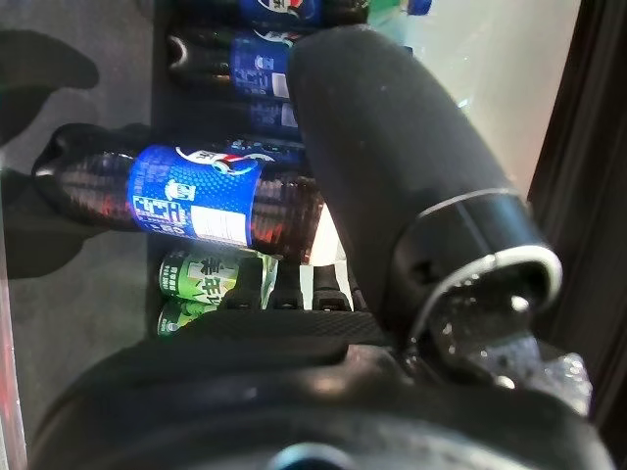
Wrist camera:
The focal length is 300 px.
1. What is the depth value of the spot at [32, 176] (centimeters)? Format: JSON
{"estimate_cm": 17.3}
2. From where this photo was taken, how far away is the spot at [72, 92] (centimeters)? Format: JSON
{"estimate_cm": 18.9}
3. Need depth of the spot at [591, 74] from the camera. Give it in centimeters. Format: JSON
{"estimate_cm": 28.9}
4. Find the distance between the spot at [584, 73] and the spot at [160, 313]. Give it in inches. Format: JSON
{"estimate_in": 20.3}
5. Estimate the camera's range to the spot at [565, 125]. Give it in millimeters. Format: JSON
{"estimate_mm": 315}
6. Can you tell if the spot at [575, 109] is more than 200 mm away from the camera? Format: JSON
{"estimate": true}
